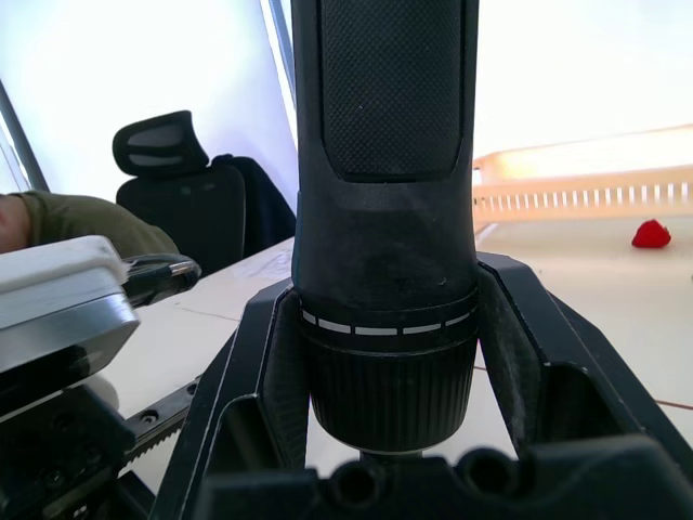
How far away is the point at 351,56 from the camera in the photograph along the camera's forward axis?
0.221 ft

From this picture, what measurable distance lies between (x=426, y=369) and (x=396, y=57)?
0.055 m

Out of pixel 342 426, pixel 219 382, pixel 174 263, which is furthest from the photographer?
pixel 174 263

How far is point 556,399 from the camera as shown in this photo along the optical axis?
0.203ft

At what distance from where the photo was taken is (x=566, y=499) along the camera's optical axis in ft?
0.147

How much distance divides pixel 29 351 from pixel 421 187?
0.284 feet

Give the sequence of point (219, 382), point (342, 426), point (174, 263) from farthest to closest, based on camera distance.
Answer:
point (174, 263) → point (342, 426) → point (219, 382)

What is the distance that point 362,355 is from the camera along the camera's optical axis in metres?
0.079

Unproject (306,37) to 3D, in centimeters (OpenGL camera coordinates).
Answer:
(-0.7, 3.7, -6.9)

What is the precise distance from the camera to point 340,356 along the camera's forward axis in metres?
0.081

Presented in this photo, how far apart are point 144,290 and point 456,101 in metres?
0.095

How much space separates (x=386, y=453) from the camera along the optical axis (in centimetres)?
8.8

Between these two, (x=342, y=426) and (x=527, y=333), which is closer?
(x=527, y=333)

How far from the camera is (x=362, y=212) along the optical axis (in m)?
0.073

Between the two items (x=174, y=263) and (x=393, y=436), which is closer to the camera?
(x=393, y=436)

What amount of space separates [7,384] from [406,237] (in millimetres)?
100

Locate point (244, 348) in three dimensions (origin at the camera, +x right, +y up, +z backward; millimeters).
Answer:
(-17, -15, -70)

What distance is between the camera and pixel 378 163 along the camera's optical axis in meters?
0.071

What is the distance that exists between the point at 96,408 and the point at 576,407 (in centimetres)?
13.7

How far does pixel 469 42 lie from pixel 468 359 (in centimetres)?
5.9

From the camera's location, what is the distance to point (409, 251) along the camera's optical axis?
0.074 m

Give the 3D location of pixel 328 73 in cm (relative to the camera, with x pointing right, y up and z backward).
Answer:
(-0.3, 3.1, -6.9)

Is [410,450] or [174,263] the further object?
[174,263]
